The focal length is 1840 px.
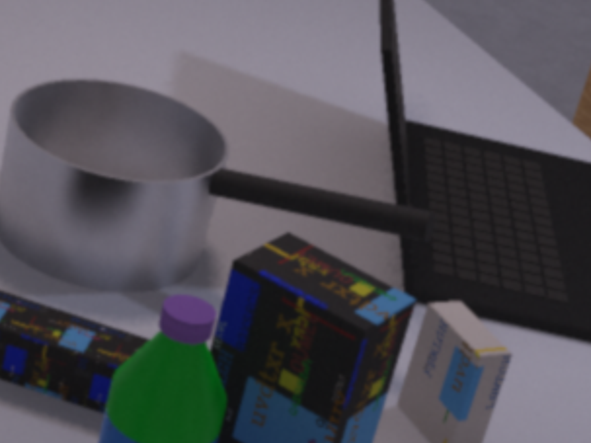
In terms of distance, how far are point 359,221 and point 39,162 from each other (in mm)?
236

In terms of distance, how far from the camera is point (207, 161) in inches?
56.90

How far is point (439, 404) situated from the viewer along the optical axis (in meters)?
1.278

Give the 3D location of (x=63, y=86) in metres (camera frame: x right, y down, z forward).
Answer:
(-0.184, -0.106, 1.446)

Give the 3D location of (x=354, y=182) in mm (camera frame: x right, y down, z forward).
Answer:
(52, -35, 1631)

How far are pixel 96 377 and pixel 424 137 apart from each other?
596 mm

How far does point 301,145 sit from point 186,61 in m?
0.178

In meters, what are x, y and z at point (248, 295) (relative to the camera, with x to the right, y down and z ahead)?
(-0.027, 0.043, 1.069)

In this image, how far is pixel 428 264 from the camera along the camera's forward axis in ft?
4.922

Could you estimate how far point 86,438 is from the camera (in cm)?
119.6

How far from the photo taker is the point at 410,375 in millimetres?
1307

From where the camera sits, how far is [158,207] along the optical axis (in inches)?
52.75

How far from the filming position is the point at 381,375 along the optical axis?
3.559 feet

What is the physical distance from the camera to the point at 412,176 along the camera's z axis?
1642 mm

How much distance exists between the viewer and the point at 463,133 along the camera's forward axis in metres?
1.755
